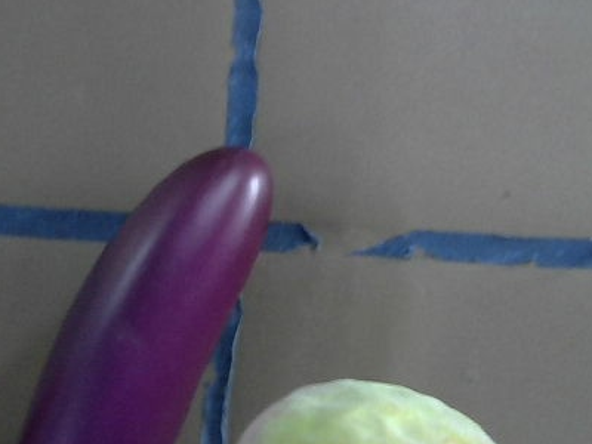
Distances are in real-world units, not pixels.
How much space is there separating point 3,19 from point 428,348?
0.182 m

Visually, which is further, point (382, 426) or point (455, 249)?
point (455, 249)

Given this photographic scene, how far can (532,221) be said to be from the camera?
234mm

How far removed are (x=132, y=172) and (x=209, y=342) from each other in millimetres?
66

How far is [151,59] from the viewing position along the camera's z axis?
0.233m

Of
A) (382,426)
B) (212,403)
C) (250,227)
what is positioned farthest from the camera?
(212,403)

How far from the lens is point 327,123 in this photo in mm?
234

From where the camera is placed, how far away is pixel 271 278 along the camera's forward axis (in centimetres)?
23.0

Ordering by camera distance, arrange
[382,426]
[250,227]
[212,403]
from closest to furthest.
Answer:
[382,426]
[250,227]
[212,403]

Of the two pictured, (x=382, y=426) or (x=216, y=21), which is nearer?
(x=382, y=426)

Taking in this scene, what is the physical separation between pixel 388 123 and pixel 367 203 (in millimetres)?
29

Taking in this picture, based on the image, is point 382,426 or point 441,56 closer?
point 382,426

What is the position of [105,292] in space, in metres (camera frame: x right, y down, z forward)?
(-0.053, 0.019, 0.194)

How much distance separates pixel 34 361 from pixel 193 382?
58 mm

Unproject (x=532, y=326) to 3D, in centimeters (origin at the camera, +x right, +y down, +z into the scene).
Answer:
(8.0, 3.5, 23.1)

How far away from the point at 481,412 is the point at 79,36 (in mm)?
186

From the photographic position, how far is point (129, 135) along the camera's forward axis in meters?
0.232

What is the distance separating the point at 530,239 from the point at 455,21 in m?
0.081

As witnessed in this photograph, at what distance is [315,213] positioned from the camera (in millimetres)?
231

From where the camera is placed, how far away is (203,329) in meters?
0.198

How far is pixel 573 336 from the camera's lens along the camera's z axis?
23.2cm

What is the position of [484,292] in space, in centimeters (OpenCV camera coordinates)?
(6.4, 2.4, 23.2)

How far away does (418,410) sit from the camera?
162 millimetres
